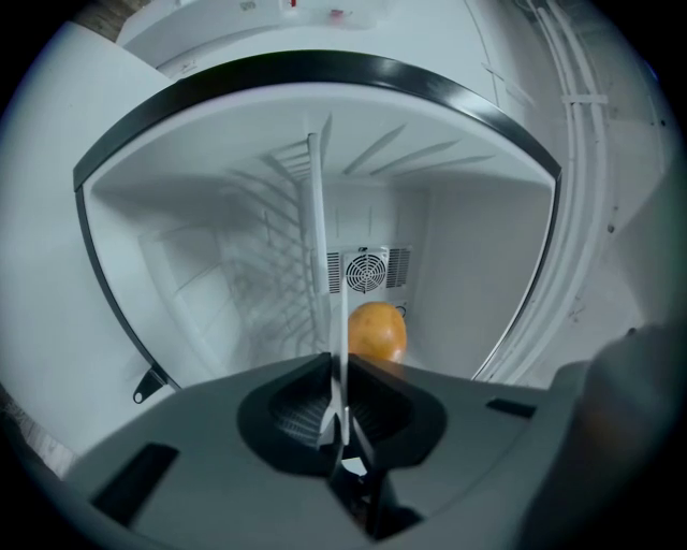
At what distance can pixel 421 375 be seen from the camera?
0.068 meters

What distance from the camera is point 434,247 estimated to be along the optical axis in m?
0.292

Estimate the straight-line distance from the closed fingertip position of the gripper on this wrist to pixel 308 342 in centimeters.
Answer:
29.5

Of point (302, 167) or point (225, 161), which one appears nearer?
point (225, 161)

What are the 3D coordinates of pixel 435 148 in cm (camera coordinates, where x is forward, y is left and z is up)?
(9.3, -7.0, 9.5)

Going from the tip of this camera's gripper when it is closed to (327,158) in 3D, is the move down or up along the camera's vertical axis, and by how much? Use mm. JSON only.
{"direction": "up", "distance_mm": 164}

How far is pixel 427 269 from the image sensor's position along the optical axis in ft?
1.045

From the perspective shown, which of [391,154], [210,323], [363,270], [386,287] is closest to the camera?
[391,154]

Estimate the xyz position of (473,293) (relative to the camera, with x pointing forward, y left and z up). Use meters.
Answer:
(0.212, -0.205, -0.028)

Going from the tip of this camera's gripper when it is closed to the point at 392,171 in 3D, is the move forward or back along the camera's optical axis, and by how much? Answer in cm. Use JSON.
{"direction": "forward", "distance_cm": 7.8}

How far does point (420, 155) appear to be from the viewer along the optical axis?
0.371 ft

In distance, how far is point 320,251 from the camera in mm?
111

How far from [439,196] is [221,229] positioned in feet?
1.249

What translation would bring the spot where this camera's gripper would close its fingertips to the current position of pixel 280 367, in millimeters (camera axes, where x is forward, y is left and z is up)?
(-32, 41, 3)

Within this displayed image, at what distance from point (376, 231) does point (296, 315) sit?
23.9 centimetres

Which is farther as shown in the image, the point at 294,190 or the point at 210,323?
the point at 294,190

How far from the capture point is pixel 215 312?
0.673 ft

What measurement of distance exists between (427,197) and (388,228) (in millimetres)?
101

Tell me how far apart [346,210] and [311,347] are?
305 millimetres

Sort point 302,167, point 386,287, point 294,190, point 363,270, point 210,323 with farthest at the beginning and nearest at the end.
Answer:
point 386,287
point 363,270
point 294,190
point 210,323
point 302,167

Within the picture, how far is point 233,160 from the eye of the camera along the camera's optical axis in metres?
0.099

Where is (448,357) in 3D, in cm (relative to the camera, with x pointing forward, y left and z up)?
(26.4, -20.7, -15.9)

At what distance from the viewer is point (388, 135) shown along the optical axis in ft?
0.271

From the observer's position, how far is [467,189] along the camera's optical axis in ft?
0.620

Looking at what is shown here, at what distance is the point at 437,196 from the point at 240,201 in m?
0.342

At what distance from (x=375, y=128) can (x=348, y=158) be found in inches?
2.68
